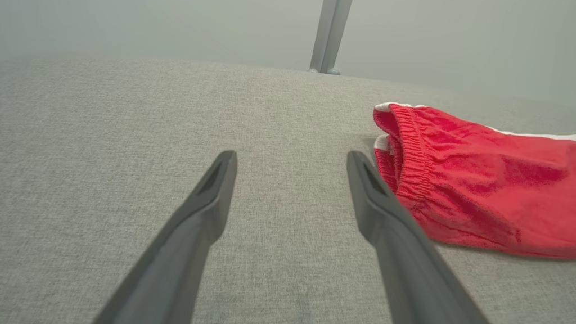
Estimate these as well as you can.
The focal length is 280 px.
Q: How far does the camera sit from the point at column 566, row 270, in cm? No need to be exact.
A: It's about 21 centimeters away.
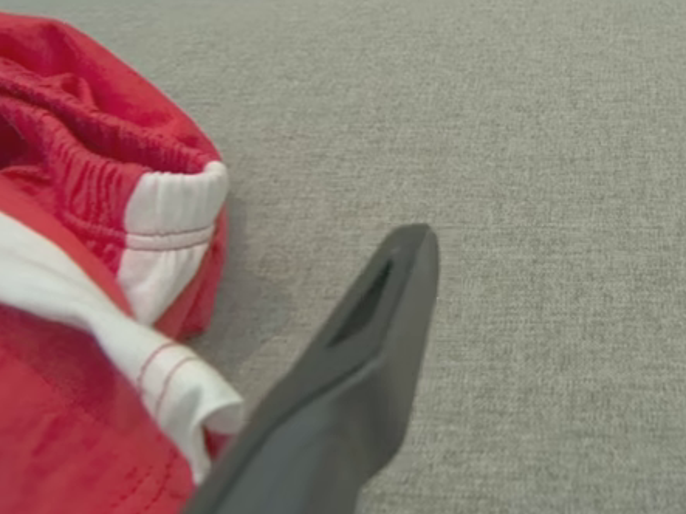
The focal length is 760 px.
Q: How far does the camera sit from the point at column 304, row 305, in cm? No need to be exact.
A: It's about 22 centimeters away.
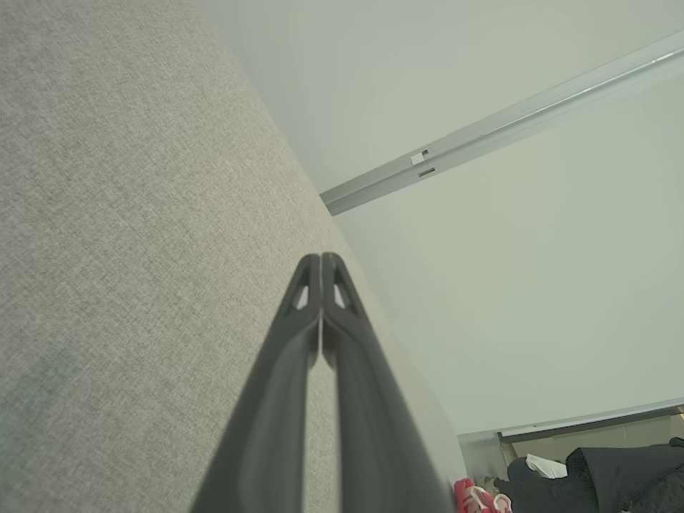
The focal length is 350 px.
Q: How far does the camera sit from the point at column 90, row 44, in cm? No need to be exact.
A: It's about 18 centimeters away.
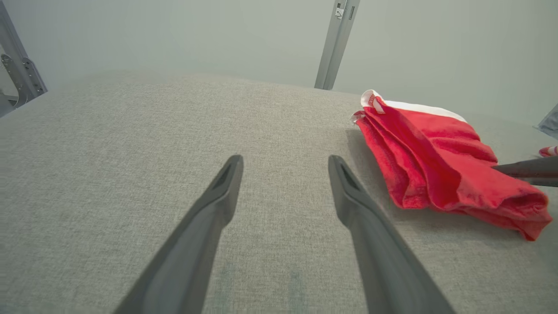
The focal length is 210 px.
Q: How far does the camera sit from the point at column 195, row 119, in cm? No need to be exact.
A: It's about 27 centimeters away.
